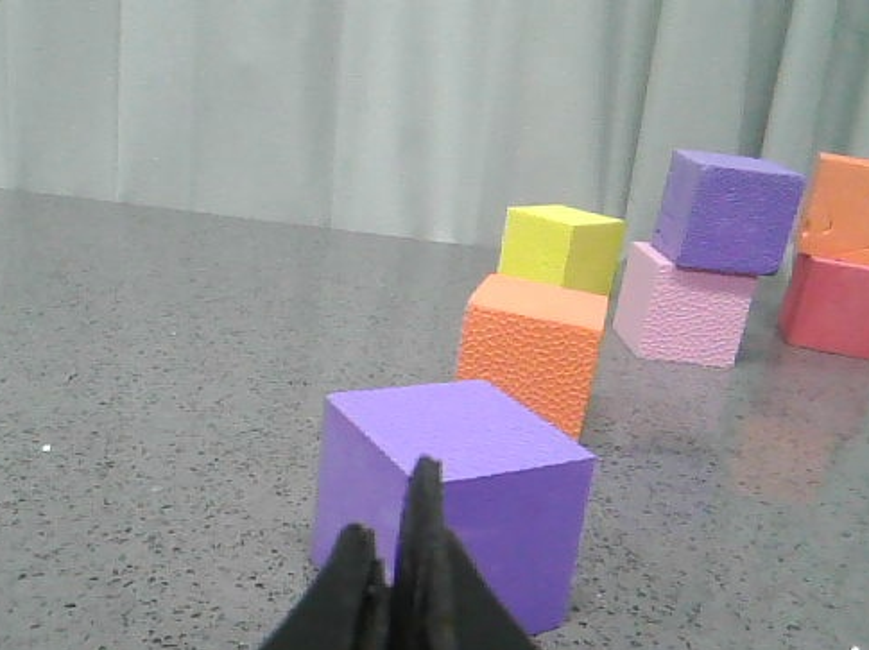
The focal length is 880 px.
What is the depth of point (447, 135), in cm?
75.1
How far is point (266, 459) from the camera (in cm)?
35.2
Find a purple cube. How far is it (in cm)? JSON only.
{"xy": [518, 478], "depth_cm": 23.9}
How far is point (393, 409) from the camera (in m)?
0.266
